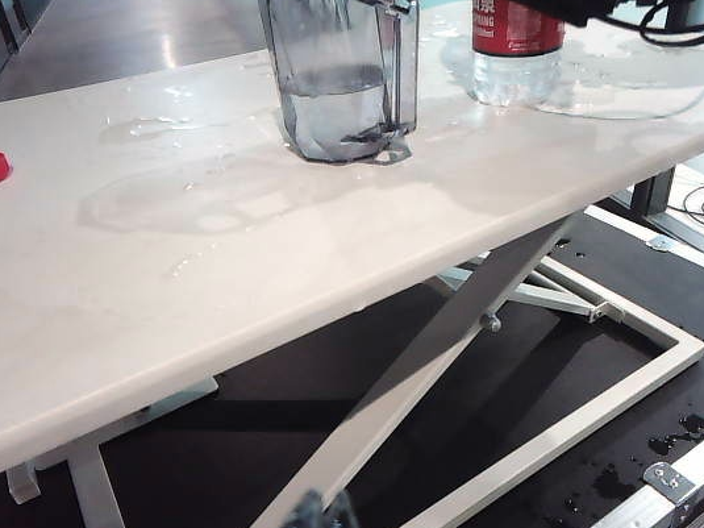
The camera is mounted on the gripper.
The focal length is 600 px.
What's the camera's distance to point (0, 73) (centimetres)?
322.4 cm
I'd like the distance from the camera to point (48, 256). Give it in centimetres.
31.8 cm
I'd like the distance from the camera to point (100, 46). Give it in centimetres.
369.4 cm
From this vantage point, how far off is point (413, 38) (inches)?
13.5 in
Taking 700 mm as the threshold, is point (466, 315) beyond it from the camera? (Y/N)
N
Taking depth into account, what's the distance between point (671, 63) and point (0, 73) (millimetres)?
3526 mm
